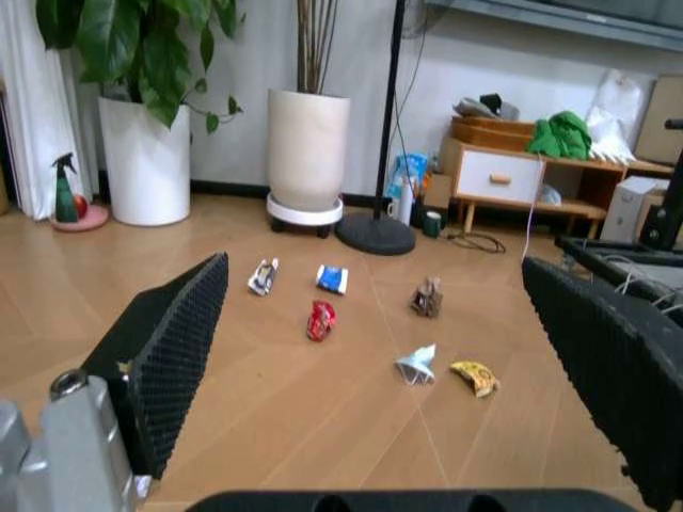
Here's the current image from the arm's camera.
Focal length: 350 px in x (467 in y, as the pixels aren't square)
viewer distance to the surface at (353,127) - 207.9 centimeters
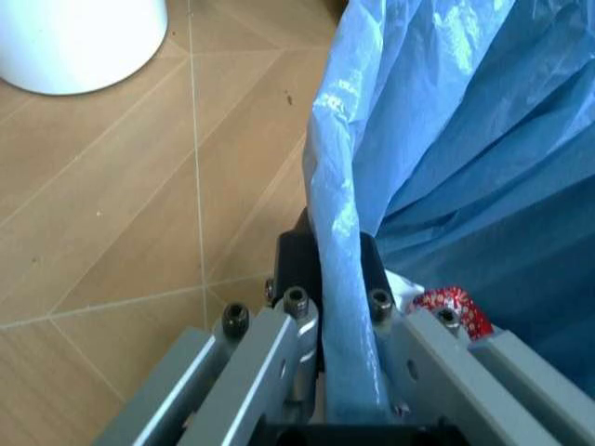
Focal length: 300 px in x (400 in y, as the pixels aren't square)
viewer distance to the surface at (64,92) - 53.8 centimeters
